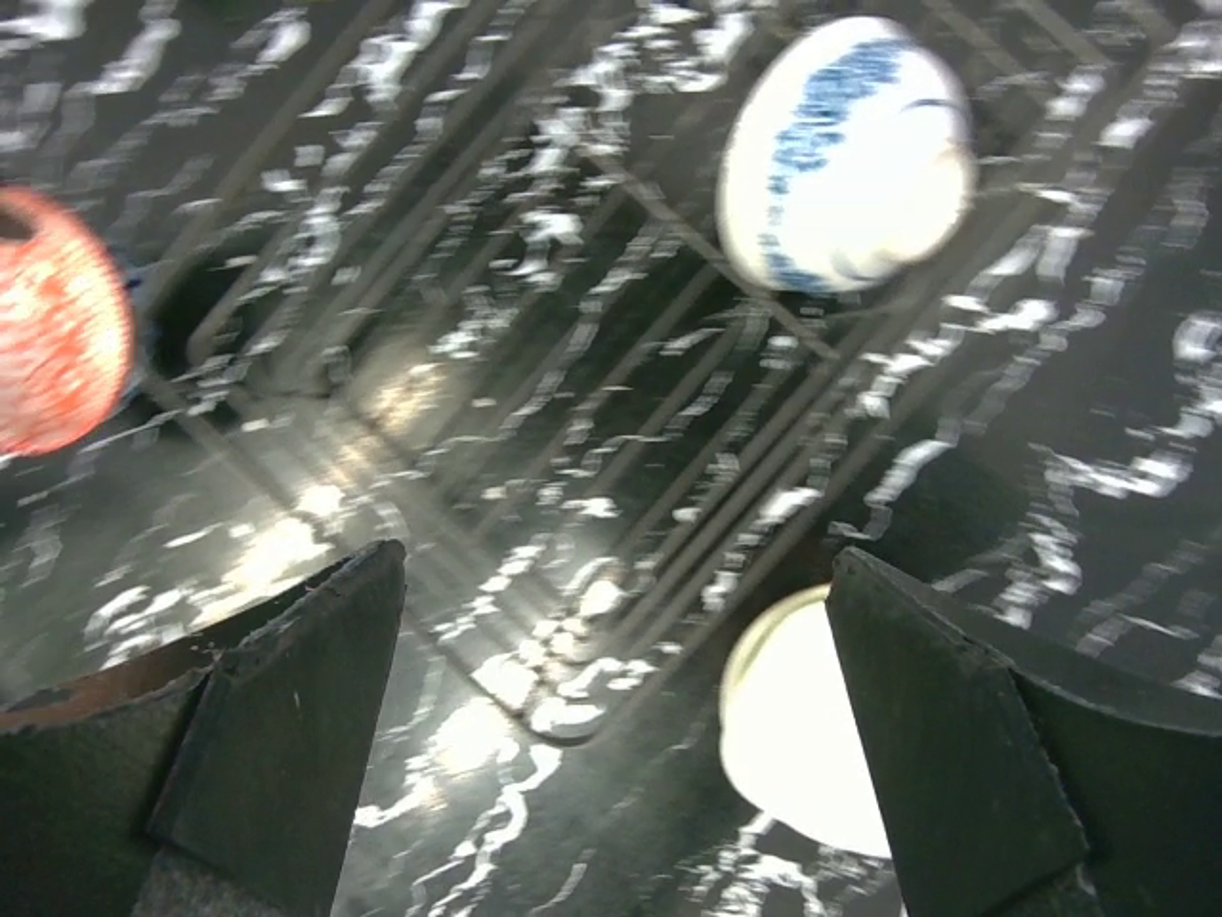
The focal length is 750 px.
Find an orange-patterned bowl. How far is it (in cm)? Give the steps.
Position in the image: (65, 314)
Edges: (67, 211), (67, 444)
Apparent span = 444 - 211 = 233 px
True span ≈ 10.9 cm
Distance = focal length * true span / apparent span = 750 * 10.9 / 233 = 35.1 cm
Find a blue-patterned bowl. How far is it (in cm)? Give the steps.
Position in the image: (846, 186)
Edges: (724, 155), (972, 155)
Apparent span = 972 - 724 = 248 px
True span ≈ 10.0 cm
Distance = focal length * true span / apparent span = 750 * 10.0 / 248 = 30.2 cm
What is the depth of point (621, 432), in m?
0.40
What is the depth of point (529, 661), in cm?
40.1
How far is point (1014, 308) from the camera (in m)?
0.39
